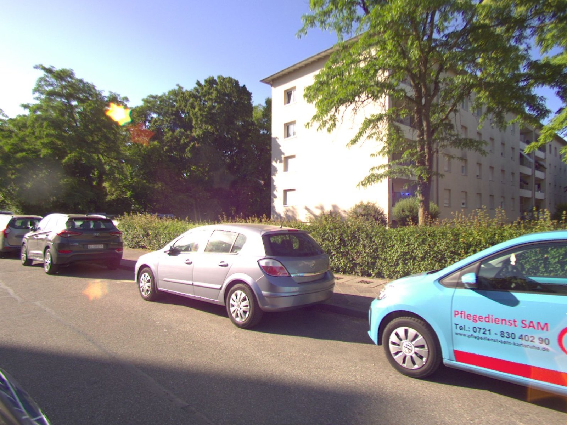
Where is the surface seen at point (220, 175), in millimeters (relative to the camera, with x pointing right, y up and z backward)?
(-6372, 3613, -35919)

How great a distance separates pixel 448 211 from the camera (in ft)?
91.8

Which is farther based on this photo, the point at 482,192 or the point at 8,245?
the point at 482,192

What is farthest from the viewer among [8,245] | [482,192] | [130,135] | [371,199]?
[130,135]

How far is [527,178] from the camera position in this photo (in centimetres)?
4476

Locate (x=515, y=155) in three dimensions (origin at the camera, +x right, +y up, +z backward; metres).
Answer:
(26.38, 6.33, -39.65)

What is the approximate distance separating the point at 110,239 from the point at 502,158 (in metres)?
38.8

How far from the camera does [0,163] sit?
1010 inches

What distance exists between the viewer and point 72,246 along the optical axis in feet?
31.1

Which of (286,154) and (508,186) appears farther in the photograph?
(508,186)

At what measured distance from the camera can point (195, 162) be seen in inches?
1313

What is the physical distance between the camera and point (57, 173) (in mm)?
25702

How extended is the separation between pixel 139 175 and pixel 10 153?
9.95 m

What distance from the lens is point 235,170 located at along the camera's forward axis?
40564 millimetres

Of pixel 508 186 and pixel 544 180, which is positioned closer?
pixel 508 186

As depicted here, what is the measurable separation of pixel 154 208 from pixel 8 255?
68.6 feet

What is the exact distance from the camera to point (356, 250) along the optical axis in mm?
8463

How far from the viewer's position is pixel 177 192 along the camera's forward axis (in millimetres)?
33545

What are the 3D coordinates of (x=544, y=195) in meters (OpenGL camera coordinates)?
(36.33, 2.27, -48.53)

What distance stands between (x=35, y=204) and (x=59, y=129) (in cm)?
530

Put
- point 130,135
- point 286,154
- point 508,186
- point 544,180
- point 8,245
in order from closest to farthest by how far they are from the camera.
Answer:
point 8,245
point 286,154
point 130,135
point 508,186
point 544,180

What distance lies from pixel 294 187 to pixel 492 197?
67.2ft

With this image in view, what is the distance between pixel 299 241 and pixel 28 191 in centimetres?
2683
